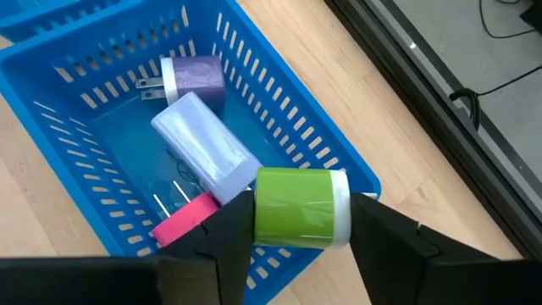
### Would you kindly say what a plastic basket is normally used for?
Holding and carrying things.

### What's the depth to the purple plug at column 196, row 78? (in cm) Return JSON.
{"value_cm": 15.4}

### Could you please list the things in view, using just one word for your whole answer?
Plugs

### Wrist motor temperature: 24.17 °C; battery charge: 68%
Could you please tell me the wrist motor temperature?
The wrist motor temperature is 24.17 °C.

### Does point column 44, row 68 fall at a range of less than 9.5 centimetres from the camera? Return JSON.
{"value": false}

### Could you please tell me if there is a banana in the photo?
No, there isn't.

### What depth would a depth sensor at the camera report for point column 211, row 95? (in cm) Return JSON.
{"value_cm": 15.9}

